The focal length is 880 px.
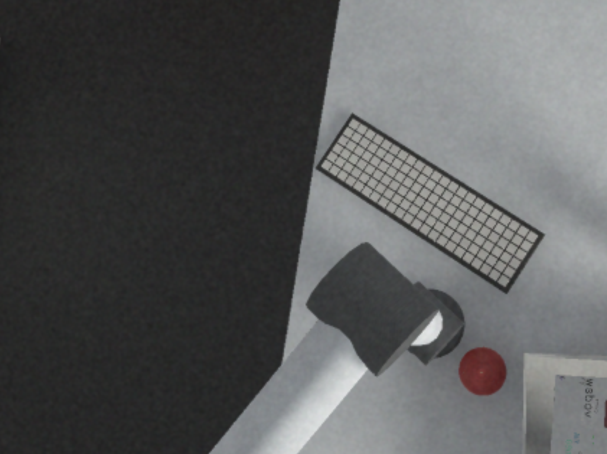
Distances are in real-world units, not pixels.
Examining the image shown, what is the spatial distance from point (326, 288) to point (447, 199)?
2.572 ft

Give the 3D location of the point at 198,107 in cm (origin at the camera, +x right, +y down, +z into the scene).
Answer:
(-29.4, -33.6, 248.5)

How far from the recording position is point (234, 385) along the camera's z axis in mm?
2369

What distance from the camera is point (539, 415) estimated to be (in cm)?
156.8

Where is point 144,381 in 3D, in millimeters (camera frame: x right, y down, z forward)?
(-420, 408, 2429)

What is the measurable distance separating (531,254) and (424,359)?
302 mm

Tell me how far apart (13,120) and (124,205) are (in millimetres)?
441

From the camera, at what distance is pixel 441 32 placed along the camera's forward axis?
1.69 m

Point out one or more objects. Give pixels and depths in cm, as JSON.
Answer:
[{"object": "keyboard", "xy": [430, 203], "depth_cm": 164.2}]

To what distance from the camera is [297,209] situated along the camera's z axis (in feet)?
7.82

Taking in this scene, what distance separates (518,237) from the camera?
1597 mm

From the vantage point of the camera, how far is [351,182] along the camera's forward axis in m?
1.68

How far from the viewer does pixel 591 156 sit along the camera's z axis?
1.60 meters

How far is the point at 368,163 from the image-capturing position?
5.518ft
